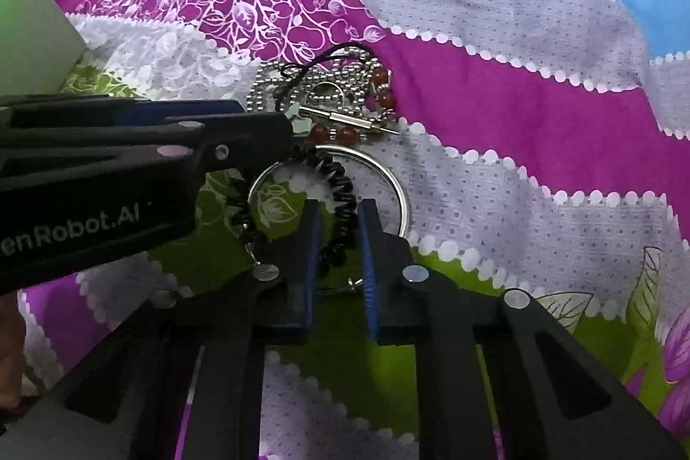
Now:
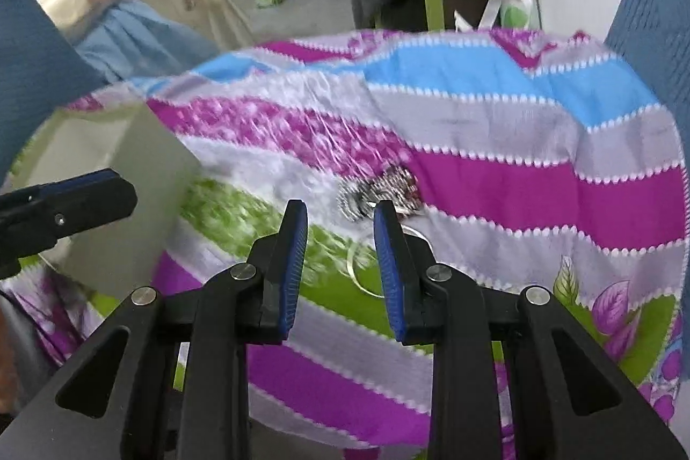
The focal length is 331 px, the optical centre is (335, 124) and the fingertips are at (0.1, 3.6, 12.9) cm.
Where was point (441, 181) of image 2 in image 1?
[432, 87]
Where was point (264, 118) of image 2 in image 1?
out of view
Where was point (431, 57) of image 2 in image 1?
out of view
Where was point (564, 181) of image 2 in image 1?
[635, 121]
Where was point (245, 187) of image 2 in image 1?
[119, 72]
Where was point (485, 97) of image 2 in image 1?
out of view
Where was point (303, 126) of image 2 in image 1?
out of view
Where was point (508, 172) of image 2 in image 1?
[544, 92]
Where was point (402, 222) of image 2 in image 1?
[355, 147]
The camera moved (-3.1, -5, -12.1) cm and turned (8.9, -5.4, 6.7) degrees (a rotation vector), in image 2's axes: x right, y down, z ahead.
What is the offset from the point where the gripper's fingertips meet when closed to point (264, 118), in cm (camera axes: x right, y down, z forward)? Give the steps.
In image 1: out of view, so can't triangulate
Depth ≈ 34.7 cm
Right of the camera = (x - centre x) × depth / focal length = (264 - 335) × 34.7 / 331 = -7.4 cm
Down from the camera = (y - centre y) × depth / focal length = (118 - 124) × 34.7 / 331 = -0.6 cm
Offset = (right, down, depth) - fingertips = (-7.4, -0.6, 34.7) - (0.1, 3.6, 12.9) = (-7.5, -4.2, 21.8) cm
Would closing now pinch that exact spot? no
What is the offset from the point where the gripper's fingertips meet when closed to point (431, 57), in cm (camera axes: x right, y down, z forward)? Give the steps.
In image 1: out of view, so can't triangulate
Depth ≈ 32.9 cm
Right of the camera ≈ 10.0 cm
Down from the camera ≈ -7.0 cm
Offset = (right, down, depth) - fingertips = (10.0, -7.0, 32.9) - (0.1, 3.6, 12.9) = (9.9, -10.6, 20.0) cm
Would closing now pinch that exact spot? no
